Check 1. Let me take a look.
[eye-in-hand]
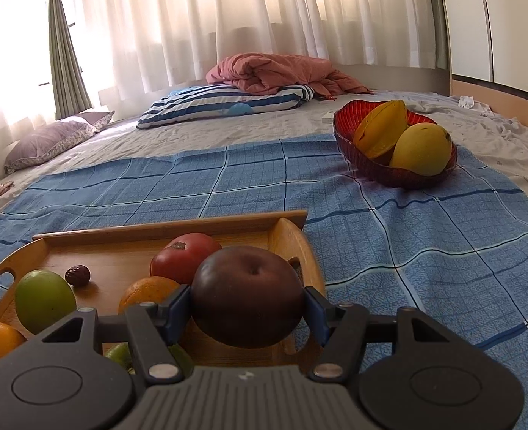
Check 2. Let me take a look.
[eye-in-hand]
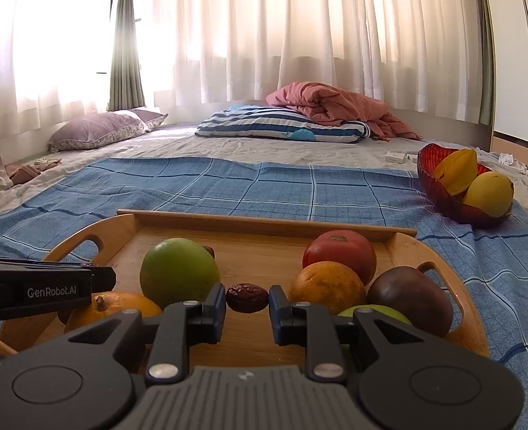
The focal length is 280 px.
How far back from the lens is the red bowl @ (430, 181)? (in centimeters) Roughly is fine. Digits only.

41

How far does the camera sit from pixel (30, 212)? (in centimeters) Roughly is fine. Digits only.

37

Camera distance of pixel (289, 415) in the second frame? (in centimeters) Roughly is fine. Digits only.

4

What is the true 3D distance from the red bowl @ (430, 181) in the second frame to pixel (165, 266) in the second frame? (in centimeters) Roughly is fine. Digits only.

42

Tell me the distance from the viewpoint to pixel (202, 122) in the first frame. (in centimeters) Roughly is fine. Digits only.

97

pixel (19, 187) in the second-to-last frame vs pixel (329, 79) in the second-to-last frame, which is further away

pixel (329, 79) in the second-to-last frame

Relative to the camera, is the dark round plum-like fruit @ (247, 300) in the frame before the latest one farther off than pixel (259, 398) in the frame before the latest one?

yes

